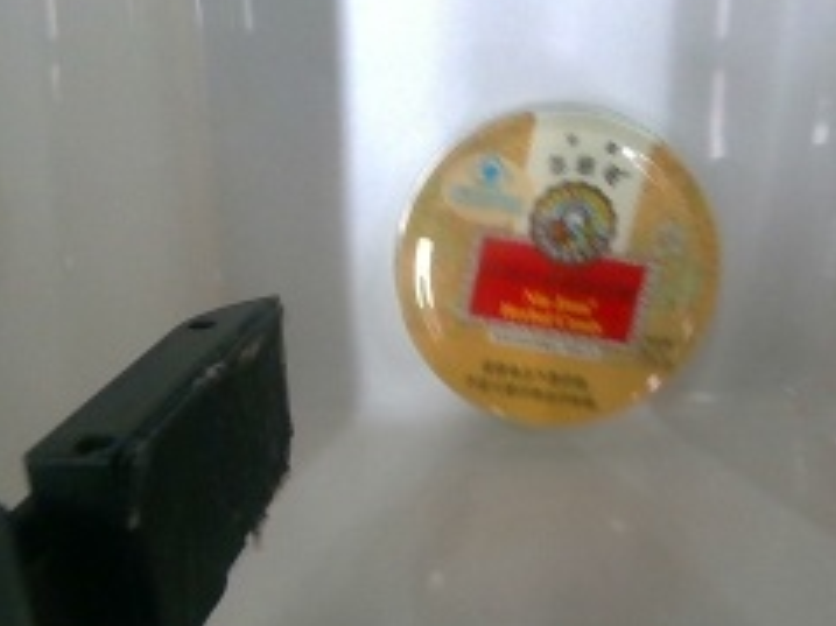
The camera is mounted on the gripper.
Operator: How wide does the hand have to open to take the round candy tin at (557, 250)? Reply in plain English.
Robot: roughly 7.8 centimetres
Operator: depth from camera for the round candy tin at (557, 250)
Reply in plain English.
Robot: 18.3 centimetres, roughly.
